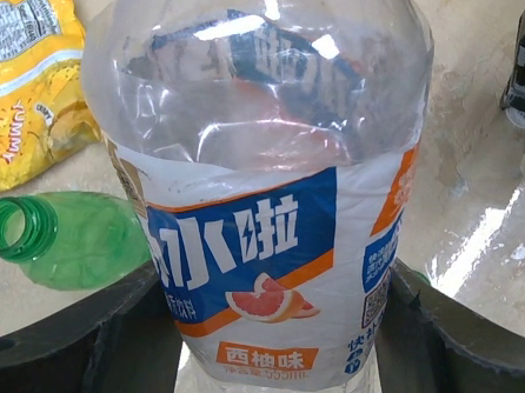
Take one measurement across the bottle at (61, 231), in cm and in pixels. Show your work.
Real span ≈ 5.5 cm
Edge pixels: (59, 192), (65, 289)
Span in pixels = √((65 − 59)² + (289 − 192)²) = 97 px
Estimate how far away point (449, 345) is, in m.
0.072
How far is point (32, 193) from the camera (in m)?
0.366
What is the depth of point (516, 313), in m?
0.342
